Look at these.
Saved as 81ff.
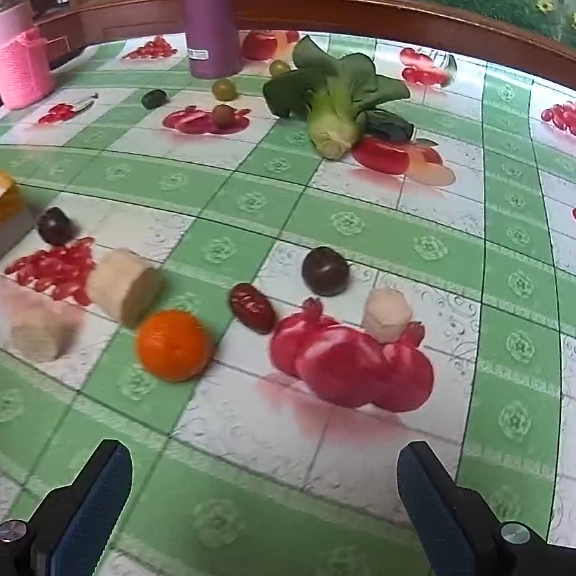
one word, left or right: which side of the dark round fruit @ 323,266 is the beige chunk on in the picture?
Left.

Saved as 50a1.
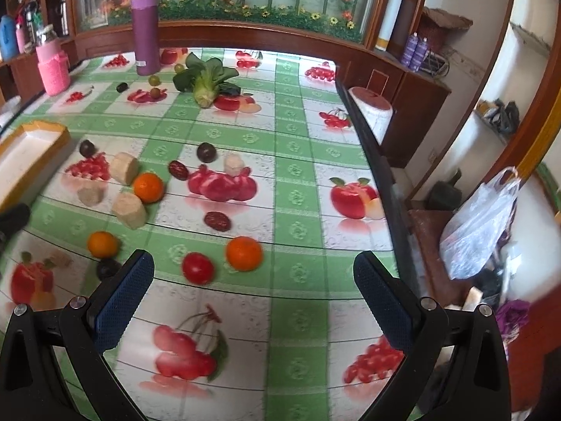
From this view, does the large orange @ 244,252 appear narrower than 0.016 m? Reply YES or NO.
NO.

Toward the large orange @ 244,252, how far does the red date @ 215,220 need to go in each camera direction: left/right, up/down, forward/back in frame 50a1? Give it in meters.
0.031 m to the right / 0.024 m down / 0.034 m back.

